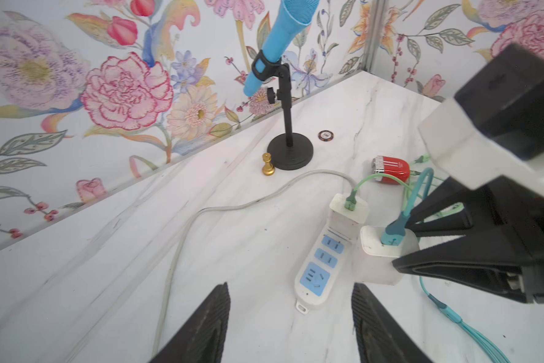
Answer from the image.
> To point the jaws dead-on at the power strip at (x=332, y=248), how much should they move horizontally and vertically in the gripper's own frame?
2.5 inches to the right, then 5.8 inches down
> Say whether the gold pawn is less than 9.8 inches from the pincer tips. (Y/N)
N
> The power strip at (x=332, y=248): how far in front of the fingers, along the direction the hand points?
7.0 inches
